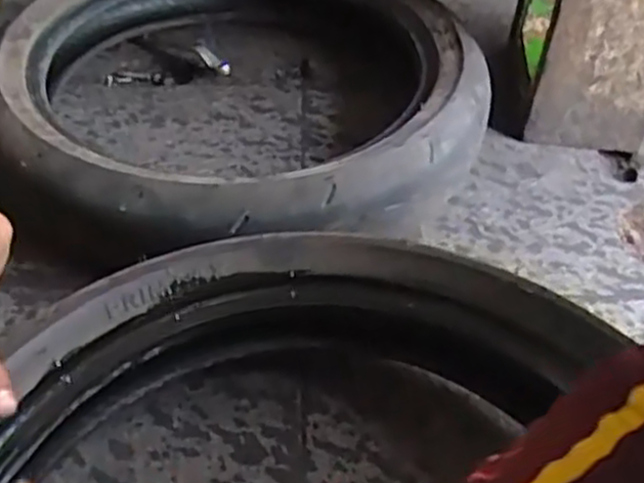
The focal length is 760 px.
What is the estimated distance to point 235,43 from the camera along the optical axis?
0.84m

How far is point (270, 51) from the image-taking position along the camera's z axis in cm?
82.7

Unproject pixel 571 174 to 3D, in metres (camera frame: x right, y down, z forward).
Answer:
(0.225, -0.061, 0.700)

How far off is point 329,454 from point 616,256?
299 mm

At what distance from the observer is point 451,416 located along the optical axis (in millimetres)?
500

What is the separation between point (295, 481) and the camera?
1.563 feet

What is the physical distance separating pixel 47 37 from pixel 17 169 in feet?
0.75

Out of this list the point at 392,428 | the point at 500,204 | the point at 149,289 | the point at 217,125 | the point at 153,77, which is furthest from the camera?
the point at 153,77

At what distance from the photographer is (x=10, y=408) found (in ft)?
1.25

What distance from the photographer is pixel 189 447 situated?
48.8cm

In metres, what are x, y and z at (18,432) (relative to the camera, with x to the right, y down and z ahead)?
(-0.163, 0.103, 0.401)

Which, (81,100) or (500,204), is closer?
(500,204)

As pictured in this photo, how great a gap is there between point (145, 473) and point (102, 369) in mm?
82

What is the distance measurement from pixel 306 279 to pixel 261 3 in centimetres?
47.1

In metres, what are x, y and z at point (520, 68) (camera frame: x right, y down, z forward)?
(0.213, -0.187, 0.822)

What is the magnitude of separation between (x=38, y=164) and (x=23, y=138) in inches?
1.52

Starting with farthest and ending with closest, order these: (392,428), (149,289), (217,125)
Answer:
(217,125)
(392,428)
(149,289)

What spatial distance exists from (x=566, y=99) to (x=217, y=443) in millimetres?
440

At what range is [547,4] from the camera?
31.24 inches

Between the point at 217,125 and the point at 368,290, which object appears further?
the point at 217,125

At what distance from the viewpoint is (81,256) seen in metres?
0.56

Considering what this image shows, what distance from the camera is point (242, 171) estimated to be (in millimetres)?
691

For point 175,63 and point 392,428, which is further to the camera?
point 175,63
